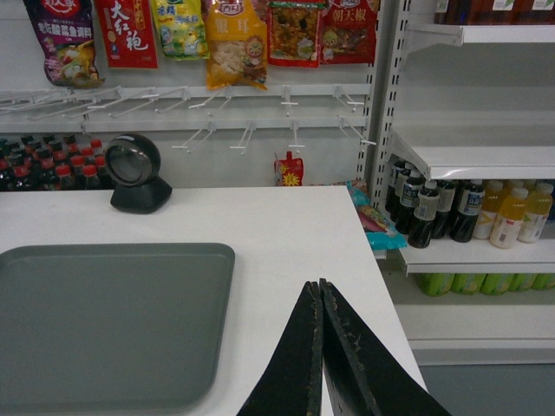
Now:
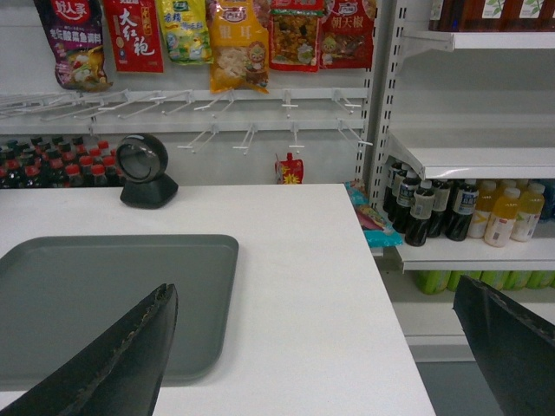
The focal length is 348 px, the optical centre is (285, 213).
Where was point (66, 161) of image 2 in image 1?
[57, 161]
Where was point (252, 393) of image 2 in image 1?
out of view
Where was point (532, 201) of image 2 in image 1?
[539, 201]
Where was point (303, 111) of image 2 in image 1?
[303, 108]
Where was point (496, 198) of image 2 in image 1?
[503, 198]
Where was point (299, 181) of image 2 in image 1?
[299, 180]
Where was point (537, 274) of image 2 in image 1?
[543, 276]
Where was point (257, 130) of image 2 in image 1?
[255, 128]
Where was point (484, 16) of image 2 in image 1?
[495, 8]
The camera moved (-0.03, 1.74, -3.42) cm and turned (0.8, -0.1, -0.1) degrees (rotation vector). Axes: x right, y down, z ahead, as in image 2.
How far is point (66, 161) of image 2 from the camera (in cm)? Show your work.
Match in image 1: (57, 161)
Lens distortion: small
With the camera's turn undone = (57, 161) rotated by (-0.8, 0.1, 0.1) degrees = (58, 166)
Shift in x = 58 - 66 = -8 px, too small to triangulate
Depth by eye: about 102.1 cm
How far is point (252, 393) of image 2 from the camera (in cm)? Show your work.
Match in image 1: out of view, so can't triangulate
Depth by eye: about 34.3 cm
